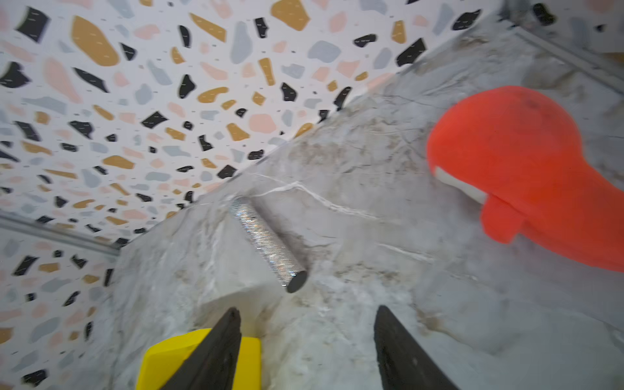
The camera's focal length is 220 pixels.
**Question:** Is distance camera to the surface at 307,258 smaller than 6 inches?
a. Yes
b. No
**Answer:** b

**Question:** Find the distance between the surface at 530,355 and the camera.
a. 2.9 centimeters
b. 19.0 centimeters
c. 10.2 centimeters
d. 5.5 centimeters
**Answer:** b

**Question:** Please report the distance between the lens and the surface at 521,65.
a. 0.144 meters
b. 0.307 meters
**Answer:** b

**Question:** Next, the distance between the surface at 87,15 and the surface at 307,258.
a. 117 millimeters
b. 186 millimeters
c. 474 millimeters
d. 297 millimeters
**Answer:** c

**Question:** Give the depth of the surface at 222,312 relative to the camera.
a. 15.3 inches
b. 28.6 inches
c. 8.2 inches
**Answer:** a

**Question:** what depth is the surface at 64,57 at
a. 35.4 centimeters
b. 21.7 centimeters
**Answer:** a

